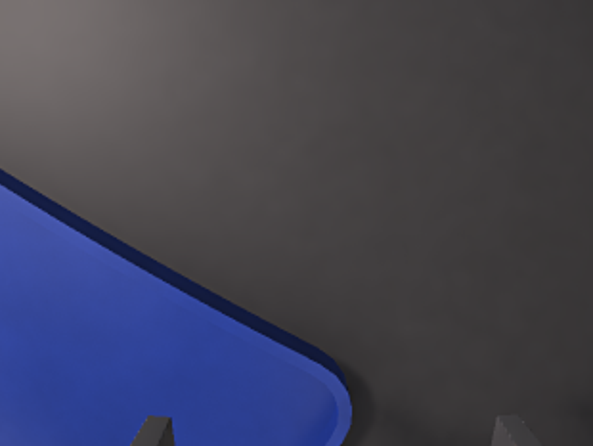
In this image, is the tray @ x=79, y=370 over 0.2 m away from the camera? Yes.
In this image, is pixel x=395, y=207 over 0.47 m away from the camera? No.
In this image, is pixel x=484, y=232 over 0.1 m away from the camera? Yes.
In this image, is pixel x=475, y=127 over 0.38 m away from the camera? No.
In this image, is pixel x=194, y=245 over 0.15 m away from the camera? Yes.
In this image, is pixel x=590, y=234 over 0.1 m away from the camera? Yes.
